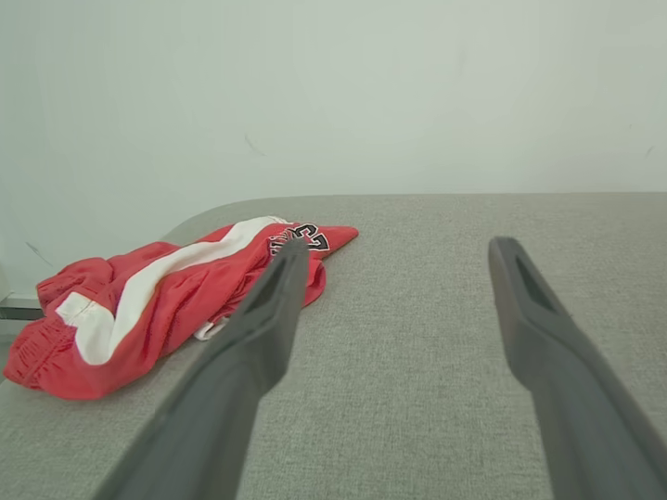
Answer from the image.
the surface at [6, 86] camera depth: 733 mm.
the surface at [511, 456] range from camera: 212 mm.
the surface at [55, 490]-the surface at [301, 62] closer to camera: The surface at [55, 490].
